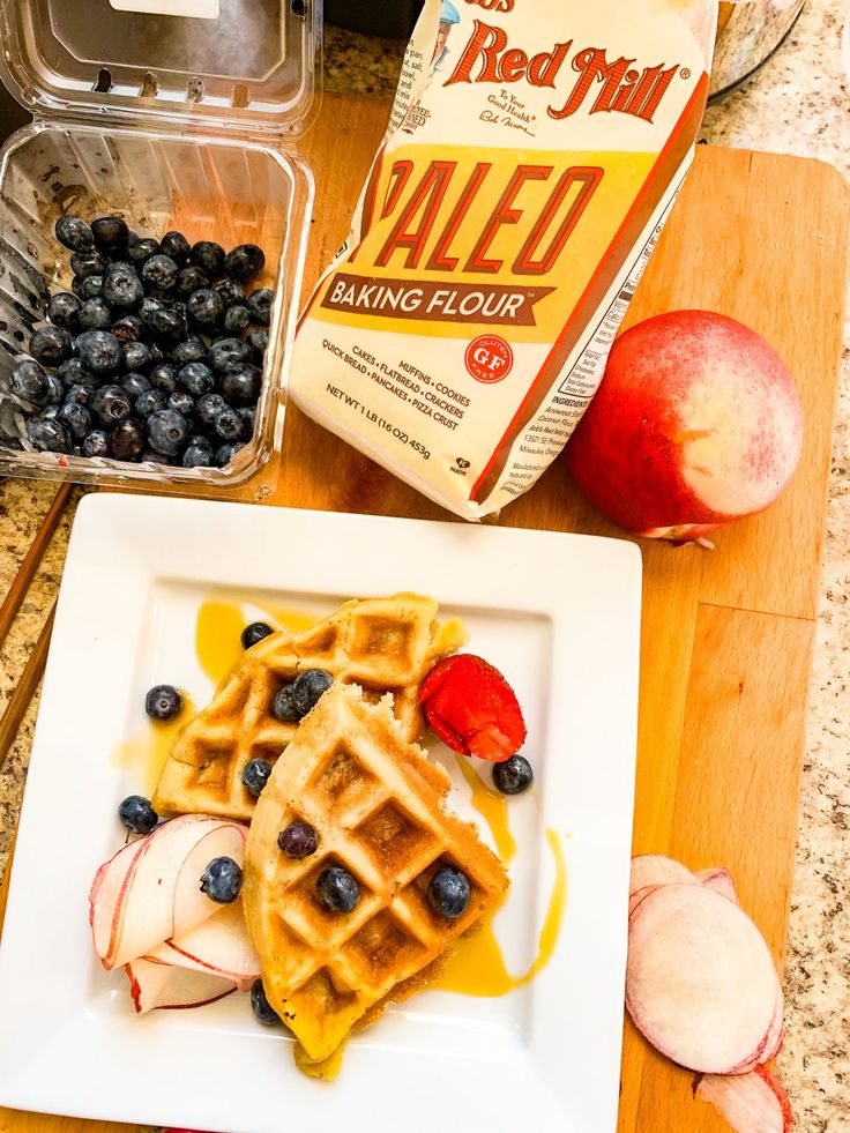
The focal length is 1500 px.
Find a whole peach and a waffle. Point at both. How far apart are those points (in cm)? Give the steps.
Whole peach: at (688, 426), depth ≈ 46.8 cm
Waffle: at (378, 851), depth ≈ 47.0 cm
Offset in the image plane ≈ 16.5 cm
Depth offset = 47.0 − 46.8 = 0.2 cm
Total distance = √(offset in the image plane² + depth offset²) = √(16.5² + 0.2²) = 16.5 cm
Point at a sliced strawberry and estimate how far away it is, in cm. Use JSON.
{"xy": [472, 708], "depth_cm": 47.3}
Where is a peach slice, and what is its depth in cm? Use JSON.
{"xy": [700, 978], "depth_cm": 49.6}
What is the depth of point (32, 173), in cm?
52.1
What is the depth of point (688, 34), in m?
0.457
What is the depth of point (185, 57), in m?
0.508
